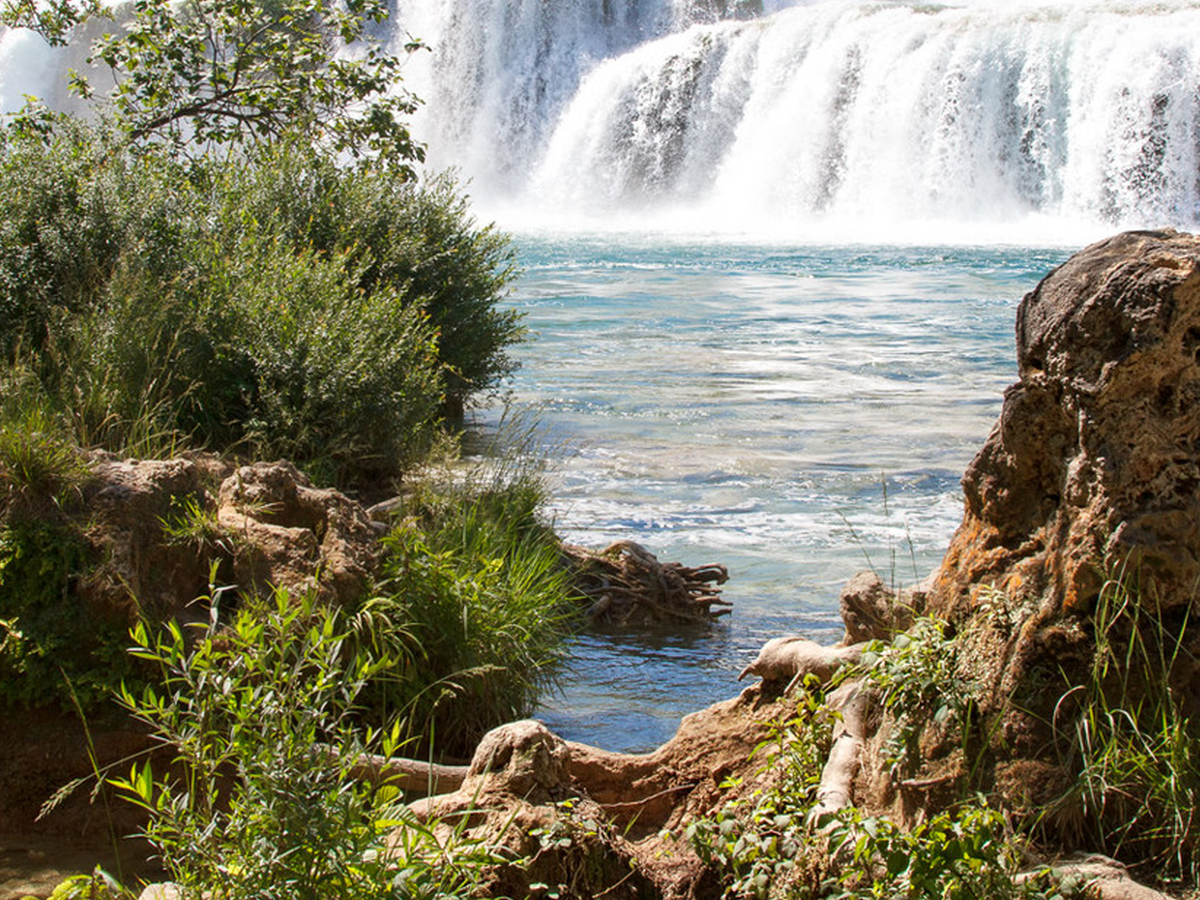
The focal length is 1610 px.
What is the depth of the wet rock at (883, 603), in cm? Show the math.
Opposite edges: (840, 606), (926, 606)
Actual size ≈ 23.3 cm
Size in pixels = 926 − 840 = 86 px
Distance = focal length × actual size ÷ size in pixels = 1610 × 23.3 ÷ 86 = 436.2 cm
